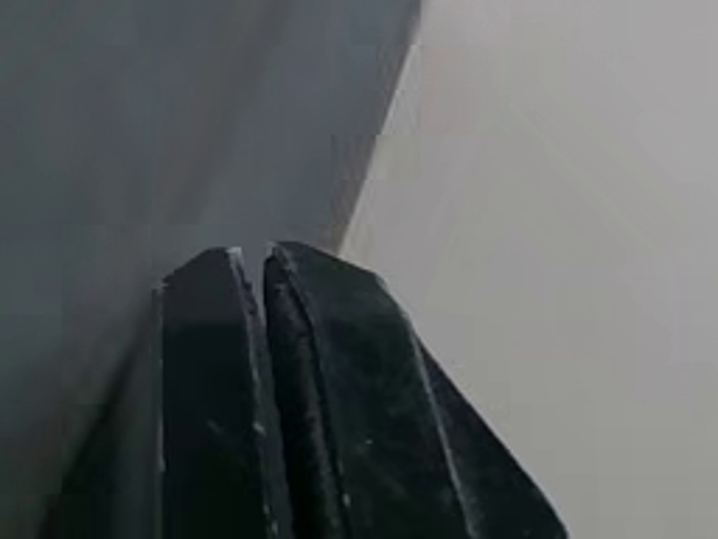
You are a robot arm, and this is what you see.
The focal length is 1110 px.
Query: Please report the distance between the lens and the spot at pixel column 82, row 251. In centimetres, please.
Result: ~10.2 cm
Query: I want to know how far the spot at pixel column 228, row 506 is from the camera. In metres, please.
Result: ~0.063 m
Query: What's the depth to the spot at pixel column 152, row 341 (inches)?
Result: ~2.9 in
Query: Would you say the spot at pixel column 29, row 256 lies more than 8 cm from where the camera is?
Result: Yes
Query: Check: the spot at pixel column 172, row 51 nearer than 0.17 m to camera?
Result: Yes
